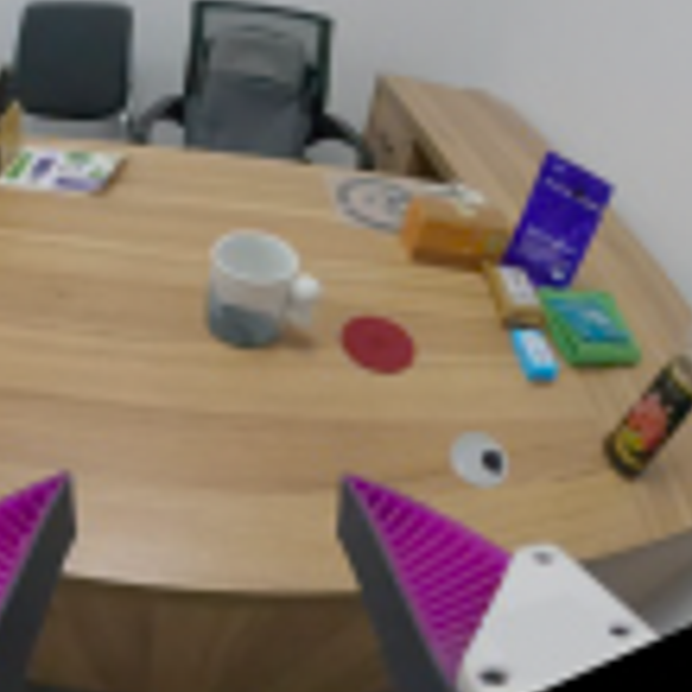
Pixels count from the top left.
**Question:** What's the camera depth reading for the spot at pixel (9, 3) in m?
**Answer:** 1.377 m.

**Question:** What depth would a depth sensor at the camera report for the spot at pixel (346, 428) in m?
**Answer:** 0.554 m.

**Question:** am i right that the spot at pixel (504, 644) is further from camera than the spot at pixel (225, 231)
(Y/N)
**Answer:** N.

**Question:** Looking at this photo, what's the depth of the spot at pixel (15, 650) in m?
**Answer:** 0.080 m.

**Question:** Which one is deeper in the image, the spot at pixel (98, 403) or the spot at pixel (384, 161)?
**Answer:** The spot at pixel (384, 161).

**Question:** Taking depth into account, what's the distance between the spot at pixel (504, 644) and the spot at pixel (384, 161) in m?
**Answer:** 1.607 m.

